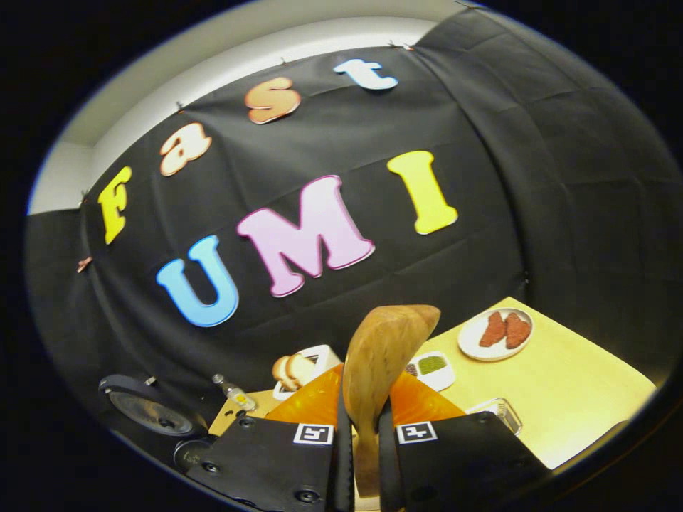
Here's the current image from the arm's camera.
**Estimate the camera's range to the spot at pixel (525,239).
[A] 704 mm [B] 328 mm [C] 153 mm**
[A] 704 mm

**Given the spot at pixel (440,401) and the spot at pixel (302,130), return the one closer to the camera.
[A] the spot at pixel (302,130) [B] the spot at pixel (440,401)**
[B] the spot at pixel (440,401)

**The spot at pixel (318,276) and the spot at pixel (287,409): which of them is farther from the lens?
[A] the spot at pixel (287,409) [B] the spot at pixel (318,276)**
[B] the spot at pixel (318,276)

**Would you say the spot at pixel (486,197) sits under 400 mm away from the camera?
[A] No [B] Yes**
[A] No

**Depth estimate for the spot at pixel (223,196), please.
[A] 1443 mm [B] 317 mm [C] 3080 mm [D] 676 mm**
[D] 676 mm

